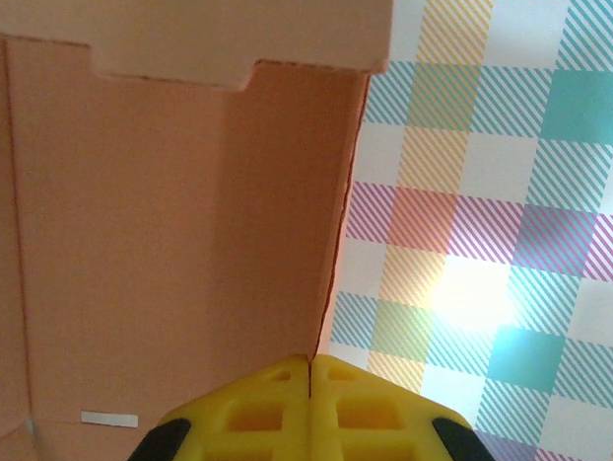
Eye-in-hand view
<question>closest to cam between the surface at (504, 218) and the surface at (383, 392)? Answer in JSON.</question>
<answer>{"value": "surface at (383, 392)"}</answer>
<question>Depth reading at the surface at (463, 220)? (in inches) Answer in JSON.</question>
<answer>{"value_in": 21.8}</answer>
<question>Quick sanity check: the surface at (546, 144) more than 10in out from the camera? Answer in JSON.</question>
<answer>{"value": true}</answer>
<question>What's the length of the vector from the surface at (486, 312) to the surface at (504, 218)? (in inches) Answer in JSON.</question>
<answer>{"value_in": 5.4}</answer>
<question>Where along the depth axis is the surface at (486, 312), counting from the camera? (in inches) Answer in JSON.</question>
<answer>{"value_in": 22.1}</answer>
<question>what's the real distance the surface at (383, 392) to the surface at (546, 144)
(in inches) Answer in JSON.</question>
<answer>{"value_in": 21.8}</answer>
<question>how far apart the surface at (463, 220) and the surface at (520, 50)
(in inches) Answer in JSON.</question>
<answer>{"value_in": 9.2}</answer>
